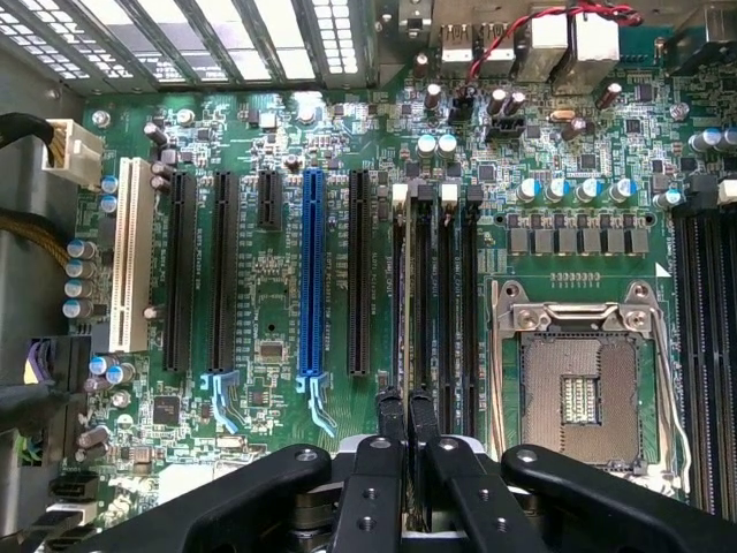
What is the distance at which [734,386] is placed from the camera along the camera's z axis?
190 mm

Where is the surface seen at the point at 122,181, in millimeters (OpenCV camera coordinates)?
(-108, -44, 199)

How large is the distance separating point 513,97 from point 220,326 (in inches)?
6.43

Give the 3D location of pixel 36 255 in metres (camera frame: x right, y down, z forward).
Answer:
(-0.146, -0.012, 0.197)

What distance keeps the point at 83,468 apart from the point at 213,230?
12.2 centimetres

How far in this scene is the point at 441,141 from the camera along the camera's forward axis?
0.200m

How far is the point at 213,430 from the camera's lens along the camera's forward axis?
7.96 inches

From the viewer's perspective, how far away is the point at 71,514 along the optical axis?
0.191 meters

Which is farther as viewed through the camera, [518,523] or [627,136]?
[627,136]

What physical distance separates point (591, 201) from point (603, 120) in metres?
0.039

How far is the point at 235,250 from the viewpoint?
0.207 meters

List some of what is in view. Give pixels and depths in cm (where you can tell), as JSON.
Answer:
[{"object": "motherboard", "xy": [278, 333], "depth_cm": 20.5}, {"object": "ram", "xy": [408, 302]}]

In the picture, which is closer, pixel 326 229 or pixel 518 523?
pixel 518 523

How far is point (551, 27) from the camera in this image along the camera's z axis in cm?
18.2

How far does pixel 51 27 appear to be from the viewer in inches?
6.71

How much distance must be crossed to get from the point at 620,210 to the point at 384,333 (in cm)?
11.9

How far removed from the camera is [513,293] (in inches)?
7.85
